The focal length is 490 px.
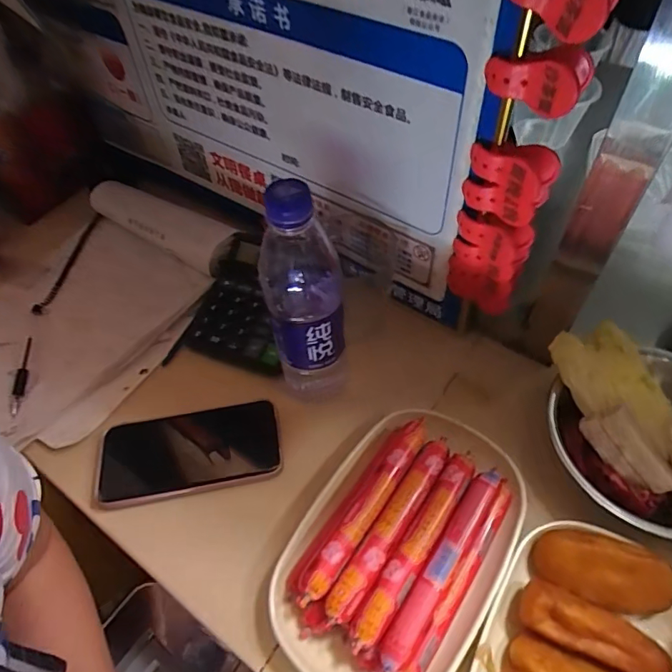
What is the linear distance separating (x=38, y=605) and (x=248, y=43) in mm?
457

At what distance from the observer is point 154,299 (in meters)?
0.530

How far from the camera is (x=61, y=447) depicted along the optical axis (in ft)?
1.460

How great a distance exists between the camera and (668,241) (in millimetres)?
235

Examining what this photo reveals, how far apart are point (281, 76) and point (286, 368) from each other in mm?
249

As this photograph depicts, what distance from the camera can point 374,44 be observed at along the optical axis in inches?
13.18

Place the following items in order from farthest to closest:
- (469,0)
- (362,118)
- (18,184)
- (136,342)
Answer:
(18,184), (136,342), (362,118), (469,0)

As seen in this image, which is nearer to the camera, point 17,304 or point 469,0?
point 469,0

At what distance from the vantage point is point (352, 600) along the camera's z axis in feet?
1.093

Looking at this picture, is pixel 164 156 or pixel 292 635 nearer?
pixel 292 635

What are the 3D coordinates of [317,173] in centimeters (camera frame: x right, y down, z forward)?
(-1.8, -15.1, 45.8)

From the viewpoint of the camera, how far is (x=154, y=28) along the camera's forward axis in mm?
447

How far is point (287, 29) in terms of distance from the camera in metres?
0.365

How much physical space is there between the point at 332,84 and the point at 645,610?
43.8cm

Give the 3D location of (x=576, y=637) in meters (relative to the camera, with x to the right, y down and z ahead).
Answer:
(0.157, 0.197, 0.323)

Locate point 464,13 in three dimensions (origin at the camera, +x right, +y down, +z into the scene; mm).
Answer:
(73, -184, 281)

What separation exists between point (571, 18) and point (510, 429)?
12.56 inches

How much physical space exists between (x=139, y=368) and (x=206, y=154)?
9.59 inches

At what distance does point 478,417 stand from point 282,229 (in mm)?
263

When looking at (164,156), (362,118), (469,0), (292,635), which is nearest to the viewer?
(469,0)

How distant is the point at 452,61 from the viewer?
0.309 m

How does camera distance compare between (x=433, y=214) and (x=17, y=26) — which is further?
(x=17, y=26)

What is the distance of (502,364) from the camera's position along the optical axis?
481 millimetres
